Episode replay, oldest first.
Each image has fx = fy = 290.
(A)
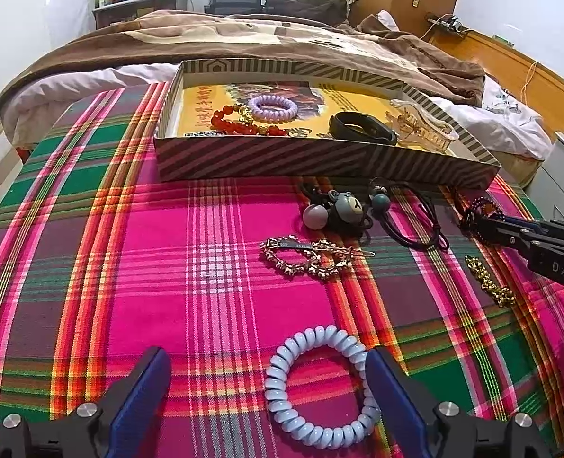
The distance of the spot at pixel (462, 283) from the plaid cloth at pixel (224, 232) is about 15.9 cm.
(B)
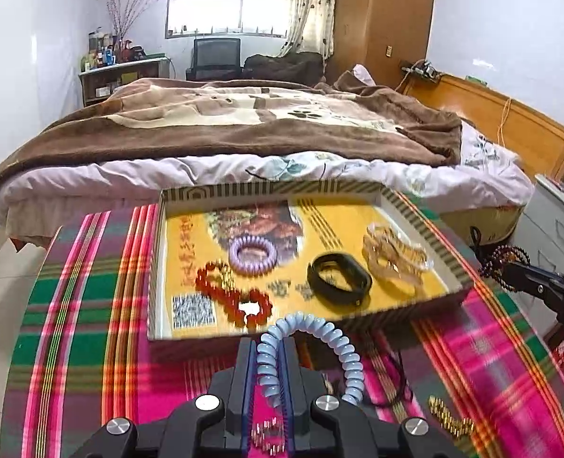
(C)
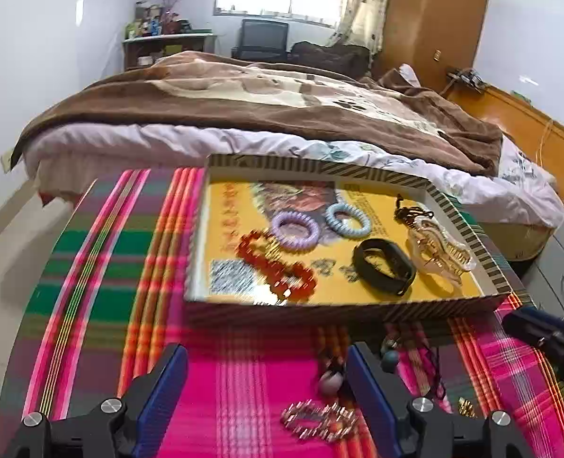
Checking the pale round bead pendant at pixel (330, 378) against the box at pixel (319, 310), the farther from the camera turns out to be the box.
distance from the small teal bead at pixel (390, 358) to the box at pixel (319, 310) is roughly 6.8 cm
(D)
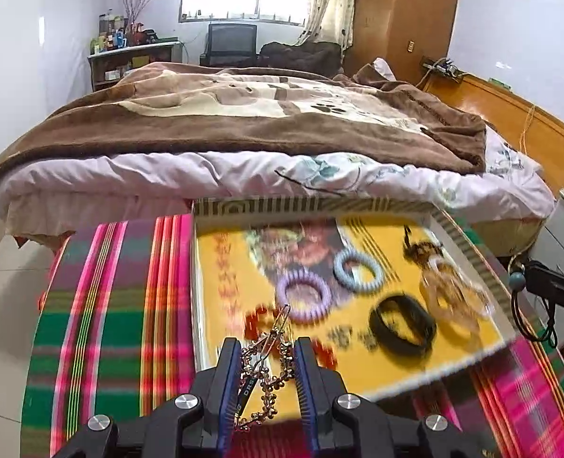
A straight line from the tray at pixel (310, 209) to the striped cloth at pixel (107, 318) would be 25.1 cm long.
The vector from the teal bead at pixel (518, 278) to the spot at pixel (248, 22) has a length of 282.8 cm.
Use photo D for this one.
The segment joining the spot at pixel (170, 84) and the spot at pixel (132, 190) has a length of 62.9 cm.
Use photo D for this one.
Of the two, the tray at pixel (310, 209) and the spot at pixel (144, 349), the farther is the tray at pixel (310, 209).
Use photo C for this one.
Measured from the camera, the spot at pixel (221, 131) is 63.9 cm away.
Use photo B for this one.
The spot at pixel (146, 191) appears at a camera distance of 60.1 cm.
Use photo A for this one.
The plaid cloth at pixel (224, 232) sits 16.8 cm from the camera.
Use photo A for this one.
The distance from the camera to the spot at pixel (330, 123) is 26.6 cm.
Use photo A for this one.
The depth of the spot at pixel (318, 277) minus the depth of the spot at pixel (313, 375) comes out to 3.9 cm.
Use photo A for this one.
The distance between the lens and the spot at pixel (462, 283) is 16.7 cm.
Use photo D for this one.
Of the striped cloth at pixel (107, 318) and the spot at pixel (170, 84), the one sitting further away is the spot at pixel (170, 84).
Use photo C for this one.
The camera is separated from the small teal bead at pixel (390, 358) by 19.3 cm.
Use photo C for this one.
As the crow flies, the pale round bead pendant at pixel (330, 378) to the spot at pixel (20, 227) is 144.4 cm.
